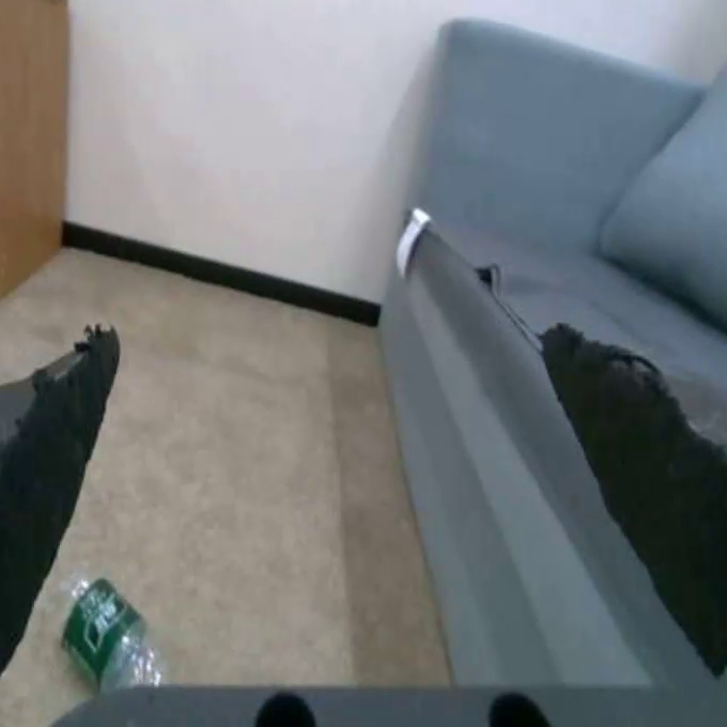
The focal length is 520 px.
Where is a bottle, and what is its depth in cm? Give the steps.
Location: (104, 632)
Endpoints: (68, 651), (144, 623)
Span in pixels = sqrt((144 - 68)**2 + (651 - 623)**2) = 81 px
Actual span ~ 7.2 cm
Distance from the camera = focal length * actual span / span in pixels = 520 * 7.2 / 81 = 46.2 cm
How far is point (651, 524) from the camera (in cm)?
9.2
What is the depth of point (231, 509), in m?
0.733
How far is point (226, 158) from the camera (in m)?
1.254
